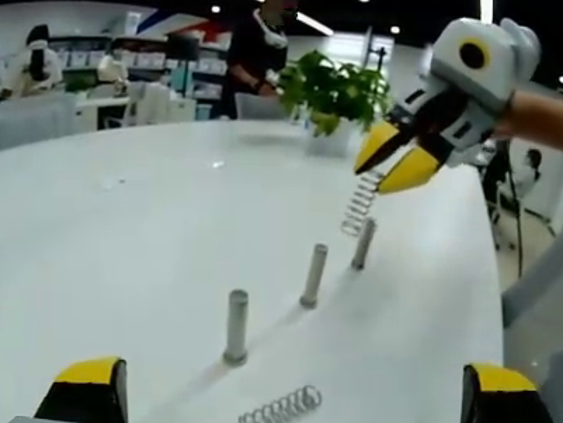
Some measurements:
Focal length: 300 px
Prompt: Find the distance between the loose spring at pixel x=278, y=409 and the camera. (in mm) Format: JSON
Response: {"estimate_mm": 150}

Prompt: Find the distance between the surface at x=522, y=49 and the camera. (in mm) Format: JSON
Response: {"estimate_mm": 148}

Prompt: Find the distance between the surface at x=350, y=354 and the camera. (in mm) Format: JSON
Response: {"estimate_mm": 203}

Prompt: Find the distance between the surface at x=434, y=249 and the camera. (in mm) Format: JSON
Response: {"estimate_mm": 398}

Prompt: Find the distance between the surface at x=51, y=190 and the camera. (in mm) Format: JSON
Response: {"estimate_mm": 398}

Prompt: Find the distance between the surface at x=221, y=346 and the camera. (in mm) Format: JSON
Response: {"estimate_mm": 196}

